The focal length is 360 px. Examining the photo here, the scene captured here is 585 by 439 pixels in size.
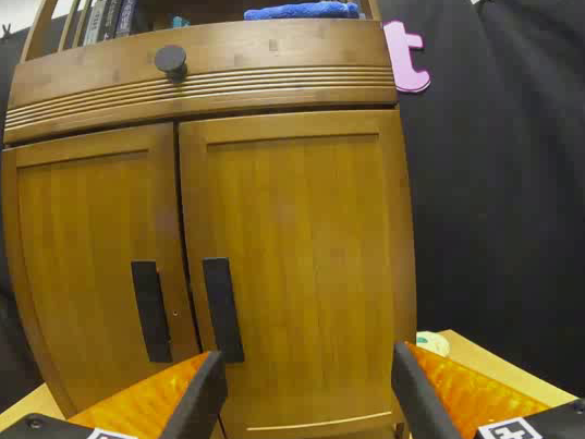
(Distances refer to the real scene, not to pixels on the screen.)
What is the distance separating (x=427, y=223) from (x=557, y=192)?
18.56 inches

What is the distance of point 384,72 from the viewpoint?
1.375 feet

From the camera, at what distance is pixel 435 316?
41.22 inches

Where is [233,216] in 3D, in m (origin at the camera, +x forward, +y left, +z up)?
(0.405, 0.069, 0.004)

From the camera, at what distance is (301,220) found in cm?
41.0

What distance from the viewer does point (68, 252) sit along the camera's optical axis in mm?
386

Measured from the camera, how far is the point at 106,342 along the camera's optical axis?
39.8 cm

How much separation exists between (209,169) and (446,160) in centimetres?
87.6

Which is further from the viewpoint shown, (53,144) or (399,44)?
(399,44)

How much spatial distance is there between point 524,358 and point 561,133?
897 mm

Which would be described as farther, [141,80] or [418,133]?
[418,133]

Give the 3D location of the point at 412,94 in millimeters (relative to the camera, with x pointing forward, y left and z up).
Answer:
(1020, -391, 460)

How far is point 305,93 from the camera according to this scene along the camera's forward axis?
408 millimetres

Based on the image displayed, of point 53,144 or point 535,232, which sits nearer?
point 53,144

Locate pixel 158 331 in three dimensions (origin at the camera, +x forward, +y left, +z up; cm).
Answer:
(37.3, 15.8, -15.2)

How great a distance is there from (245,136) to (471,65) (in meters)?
1.064

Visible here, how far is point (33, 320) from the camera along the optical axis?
1.242 ft

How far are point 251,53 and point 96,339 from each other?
481 millimetres

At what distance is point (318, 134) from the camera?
40.6cm

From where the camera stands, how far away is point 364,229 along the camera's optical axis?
41.4 cm

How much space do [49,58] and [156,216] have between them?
33.6cm
